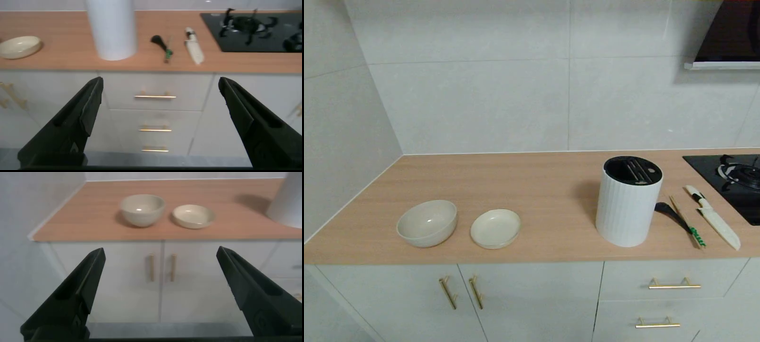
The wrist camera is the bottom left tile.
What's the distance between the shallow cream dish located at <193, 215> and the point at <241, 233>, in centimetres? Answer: 17.1 centimetres.
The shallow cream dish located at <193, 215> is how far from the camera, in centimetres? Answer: 55.6 centimetres.
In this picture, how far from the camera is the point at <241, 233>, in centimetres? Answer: 46.8 centimetres.
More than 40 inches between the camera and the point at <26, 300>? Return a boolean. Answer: False
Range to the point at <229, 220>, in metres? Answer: 0.536 metres.
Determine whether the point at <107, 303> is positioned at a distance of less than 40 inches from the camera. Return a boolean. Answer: True
